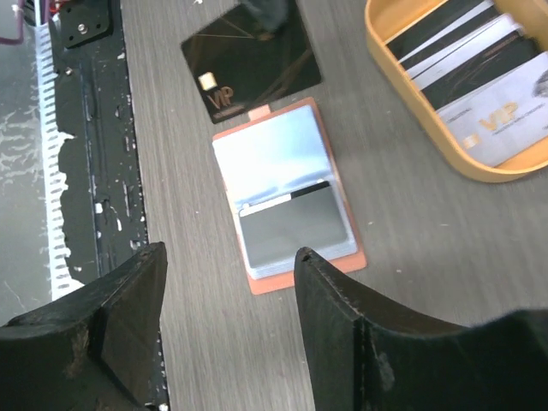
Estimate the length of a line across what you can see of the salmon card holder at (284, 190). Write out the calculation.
Real size ≈ 10.1 cm
Opposite edges: (231, 210), (340, 181)
Size in pixels = √((340 − 231)² + (210 − 181)²) = 113 px
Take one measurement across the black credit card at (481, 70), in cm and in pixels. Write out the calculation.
Real size ≈ 2.3 cm
Opposite edges: (473, 57), (488, 82)
Size in pixels = √((488 − 473)² + (82 − 57)²) = 29 px
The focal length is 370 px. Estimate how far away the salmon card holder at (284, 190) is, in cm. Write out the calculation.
Depth = focal length × real size / size in pixels = 370 × 10.1 / 113 = 33.1 cm
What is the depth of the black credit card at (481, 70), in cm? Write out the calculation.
Depth = focal length × real size / size in pixels = 370 × 2.3 / 29 = 29.3 cm
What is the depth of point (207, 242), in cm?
36.1
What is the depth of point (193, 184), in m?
0.375
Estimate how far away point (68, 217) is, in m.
0.414
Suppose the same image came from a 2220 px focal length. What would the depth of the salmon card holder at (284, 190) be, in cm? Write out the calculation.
Depth = focal length × real size / size in pixels = 2220 × 10.1 / 113 = 198.4 cm
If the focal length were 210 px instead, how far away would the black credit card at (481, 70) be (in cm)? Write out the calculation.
Depth = focal length × real size / size in pixels = 210 × 2.3 / 29 = 16.7 cm
